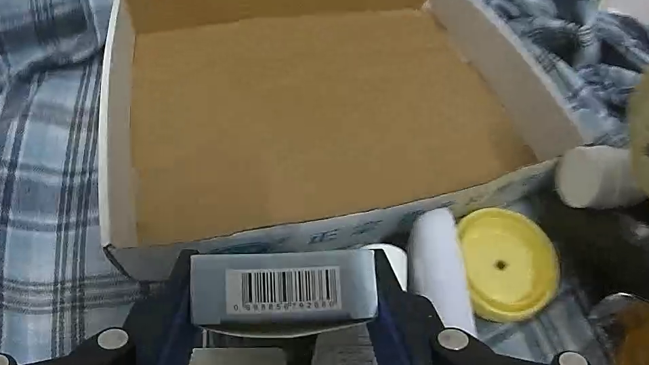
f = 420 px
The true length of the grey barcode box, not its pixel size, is 0.05m.
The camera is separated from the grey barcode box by 0.10m.
